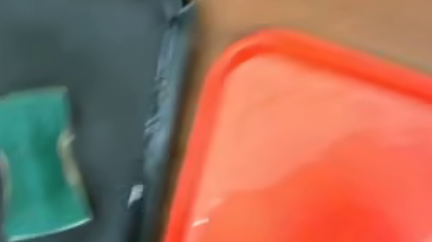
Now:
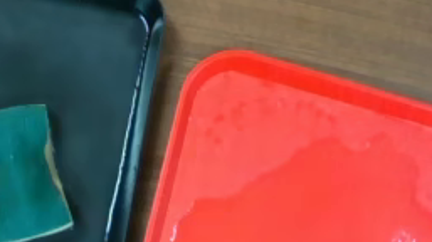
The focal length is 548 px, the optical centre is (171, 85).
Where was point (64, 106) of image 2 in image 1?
[85, 90]
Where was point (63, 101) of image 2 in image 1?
[83, 85]
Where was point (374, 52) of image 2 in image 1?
[421, 37]
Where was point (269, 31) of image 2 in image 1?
[308, 11]
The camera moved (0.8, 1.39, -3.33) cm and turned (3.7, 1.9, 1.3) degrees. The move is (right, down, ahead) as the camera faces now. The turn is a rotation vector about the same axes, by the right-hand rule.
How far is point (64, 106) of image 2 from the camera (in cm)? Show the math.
Match in image 1: (85, 90)
Lens distortion: small
Corrected for the turn = (85, 90) rotated by (-3.7, -1.9, -1.3) degrees = (67, 128)
Disparity in y = 128 - 106 = 22 px
Pixels from centre = 128 - 85 = 43 px
Depth = (focal length * move down - pixels from centre * move ahead) / disparity = (548 * 1.39 - 43 * (-3.33)) / 22 = (761.72 - (-143.19)) / 22 = 904.91 / 22 = 41.1 cm
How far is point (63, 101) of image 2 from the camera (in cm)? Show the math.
Match in image 1: (83, 85)
Lens distortion: small
Corrected for the turn = (83, 85) rotated by (-3.7, -1.9, -1.3) degrees = (64, 123)
Disparity in y = 123 - 101 = 22 px
Pixels from centre = 123 - 85 = 38 px
Depth = (focal length * move down - pixels from centre * move ahead) / disparity = (548 * 1.39 - 38 * (-3.33)) / 22 = (761.72 - (-126.54)) / 22 = 888.26 / 22 = 40.4 cm
